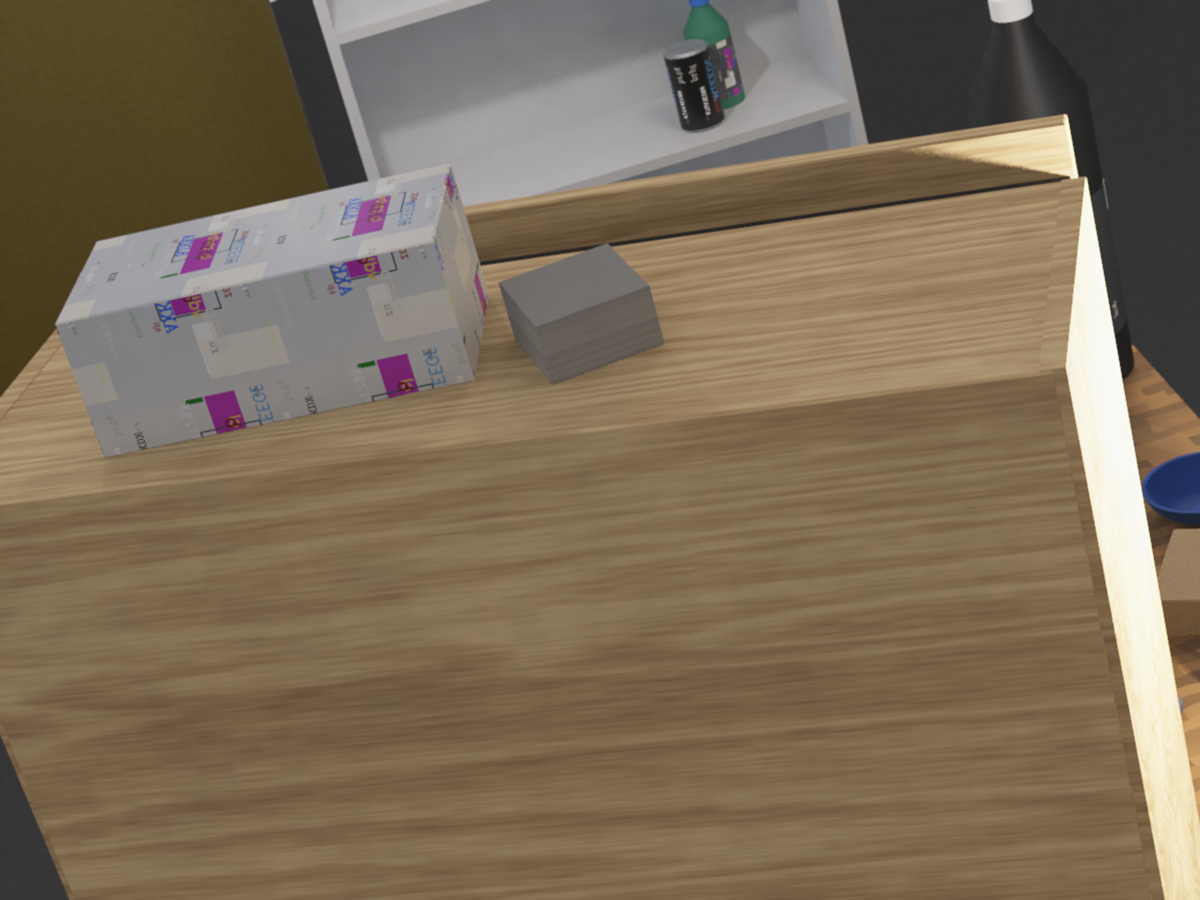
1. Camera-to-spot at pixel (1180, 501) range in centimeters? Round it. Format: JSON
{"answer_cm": 184}
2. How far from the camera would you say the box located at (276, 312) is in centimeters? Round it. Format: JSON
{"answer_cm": 113}
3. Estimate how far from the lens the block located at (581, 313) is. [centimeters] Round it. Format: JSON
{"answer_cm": 111}
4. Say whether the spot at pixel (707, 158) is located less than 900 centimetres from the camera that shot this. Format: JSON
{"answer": true}
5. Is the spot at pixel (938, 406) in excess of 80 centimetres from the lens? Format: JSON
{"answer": true}
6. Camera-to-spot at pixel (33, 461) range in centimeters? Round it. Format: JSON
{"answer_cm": 118}
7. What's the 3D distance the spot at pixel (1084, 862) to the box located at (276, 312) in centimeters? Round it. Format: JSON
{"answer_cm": 42}
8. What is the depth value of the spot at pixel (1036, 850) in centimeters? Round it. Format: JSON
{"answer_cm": 113}
